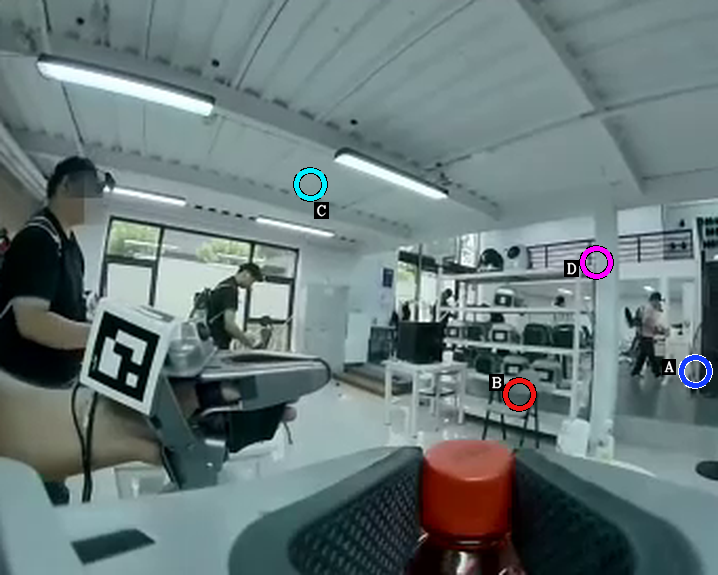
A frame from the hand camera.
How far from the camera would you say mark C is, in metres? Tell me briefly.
I'd estimate 4.36 m.
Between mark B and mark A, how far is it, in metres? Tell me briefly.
They're about 3.23 m apart.
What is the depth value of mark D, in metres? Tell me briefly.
Maybe 2.80 m.
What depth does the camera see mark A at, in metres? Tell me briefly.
Mark A sits about 2.93 m away.
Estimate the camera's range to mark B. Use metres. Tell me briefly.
3.00 m from the camera.
